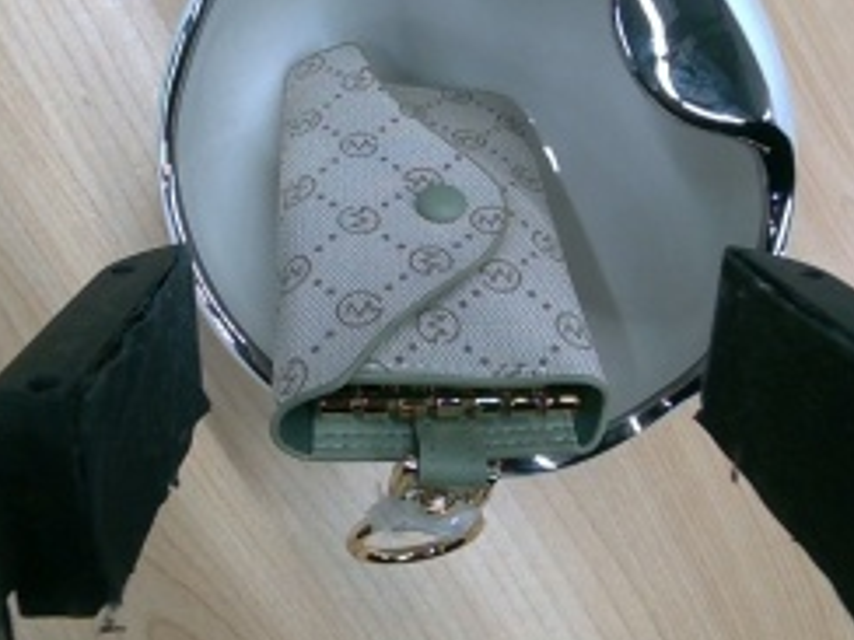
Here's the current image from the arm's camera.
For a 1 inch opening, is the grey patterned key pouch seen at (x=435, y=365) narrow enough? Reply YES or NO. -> NO
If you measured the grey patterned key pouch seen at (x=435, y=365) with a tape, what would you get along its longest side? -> 4.4 inches
